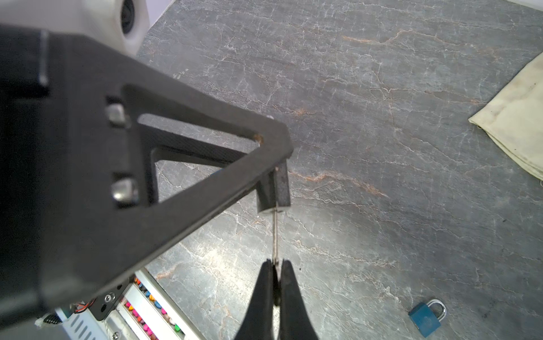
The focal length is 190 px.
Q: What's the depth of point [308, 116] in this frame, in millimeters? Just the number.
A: 332
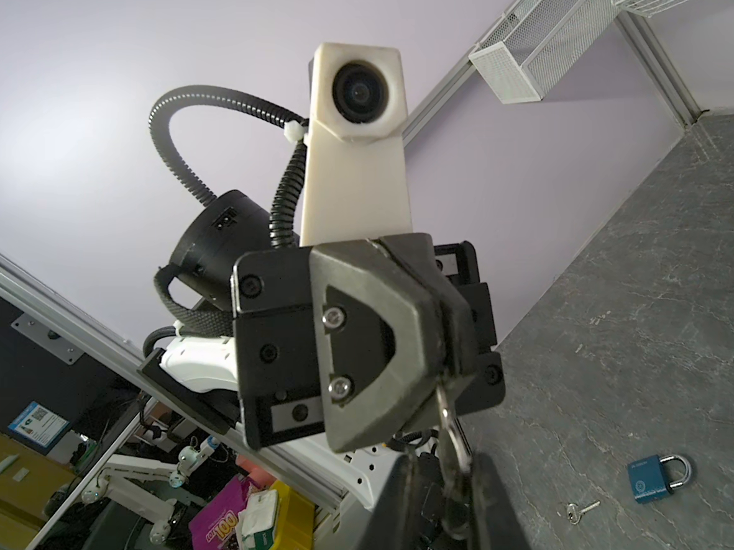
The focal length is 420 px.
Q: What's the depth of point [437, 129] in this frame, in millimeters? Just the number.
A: 723
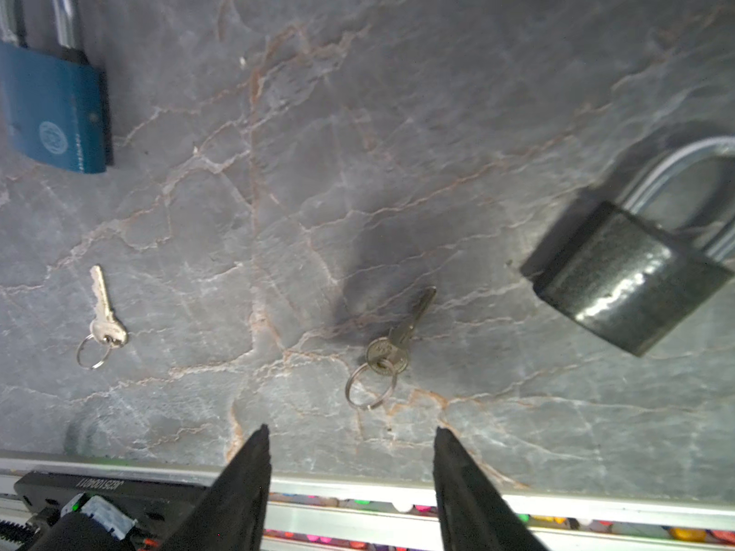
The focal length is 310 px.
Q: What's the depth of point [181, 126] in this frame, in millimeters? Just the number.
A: 106
